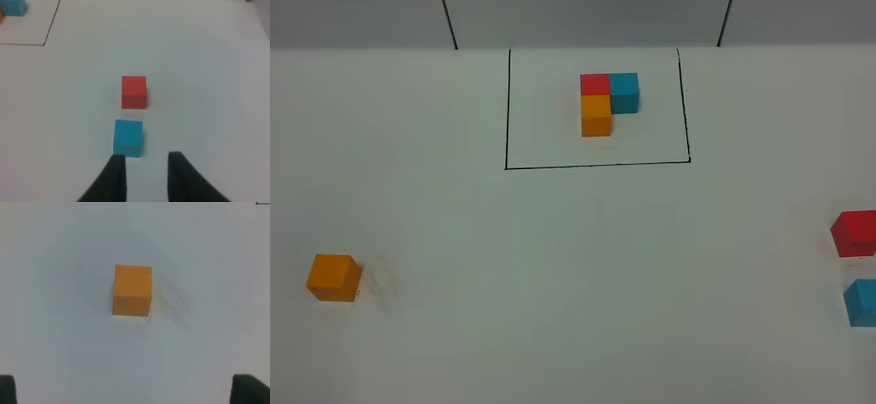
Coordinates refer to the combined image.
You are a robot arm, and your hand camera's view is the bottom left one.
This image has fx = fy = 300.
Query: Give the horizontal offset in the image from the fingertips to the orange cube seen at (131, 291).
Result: 0.018 m to the right
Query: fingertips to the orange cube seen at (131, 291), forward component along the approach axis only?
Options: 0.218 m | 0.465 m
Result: 0.218 m
